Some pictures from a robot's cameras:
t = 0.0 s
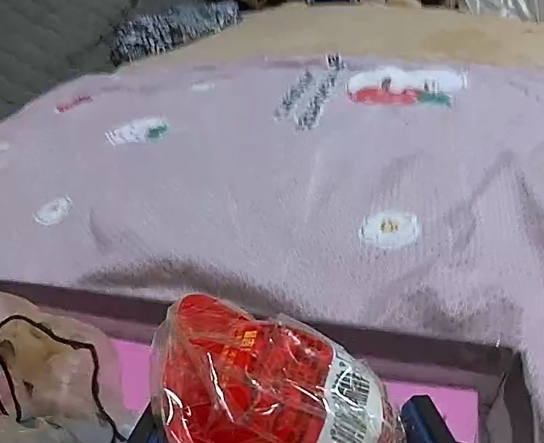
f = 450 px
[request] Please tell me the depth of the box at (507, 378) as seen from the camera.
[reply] 156mm.
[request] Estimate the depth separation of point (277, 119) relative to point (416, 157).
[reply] 101mm.
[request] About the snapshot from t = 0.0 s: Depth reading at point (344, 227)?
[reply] 272mm.
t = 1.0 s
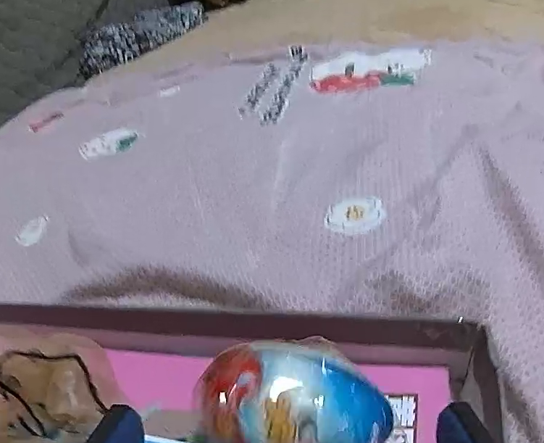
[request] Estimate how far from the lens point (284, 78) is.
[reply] 527mm.
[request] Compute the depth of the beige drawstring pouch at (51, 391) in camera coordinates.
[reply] 177mm.
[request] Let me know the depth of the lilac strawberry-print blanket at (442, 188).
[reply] 276mm.
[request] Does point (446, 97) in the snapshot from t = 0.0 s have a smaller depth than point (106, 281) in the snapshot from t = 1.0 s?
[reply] No.
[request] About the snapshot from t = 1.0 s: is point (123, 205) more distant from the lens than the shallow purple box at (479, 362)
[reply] Yes.
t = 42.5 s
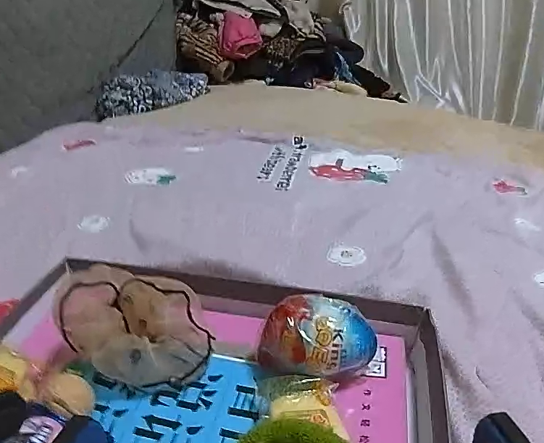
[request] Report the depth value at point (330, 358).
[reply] 261mm.
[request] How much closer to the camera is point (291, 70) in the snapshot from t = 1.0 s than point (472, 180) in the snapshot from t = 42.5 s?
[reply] 130mm.
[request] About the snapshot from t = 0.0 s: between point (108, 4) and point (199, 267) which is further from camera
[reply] Point (108, 4).
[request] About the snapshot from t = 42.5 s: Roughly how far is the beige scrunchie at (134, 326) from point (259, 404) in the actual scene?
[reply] 96mm.
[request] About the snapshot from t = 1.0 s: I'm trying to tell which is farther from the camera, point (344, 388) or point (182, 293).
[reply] Point (182, 293).
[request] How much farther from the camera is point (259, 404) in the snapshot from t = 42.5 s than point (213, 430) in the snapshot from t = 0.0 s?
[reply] 178mm.
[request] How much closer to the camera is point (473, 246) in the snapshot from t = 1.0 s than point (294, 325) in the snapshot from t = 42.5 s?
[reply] 41mm.
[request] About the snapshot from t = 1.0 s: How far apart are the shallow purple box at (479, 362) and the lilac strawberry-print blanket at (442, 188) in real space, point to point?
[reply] 142mm.
